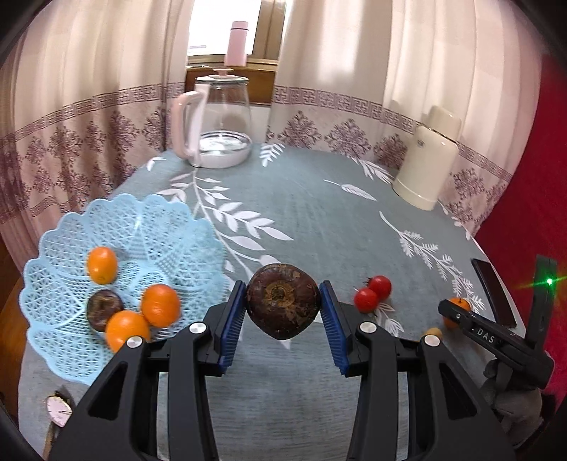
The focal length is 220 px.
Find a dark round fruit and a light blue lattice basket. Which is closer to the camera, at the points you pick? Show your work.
Dark round fruit: at (284, 303), depth ≈ 10.6 cm
Light blue lattice basket: at (156, 239), depth ≈ 22.5 cm
Comparison: 10.6 < 22.5
Closer to the camera: dark round fruit
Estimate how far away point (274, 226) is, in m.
0.304
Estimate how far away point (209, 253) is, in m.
0.201
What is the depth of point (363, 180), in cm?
47.9
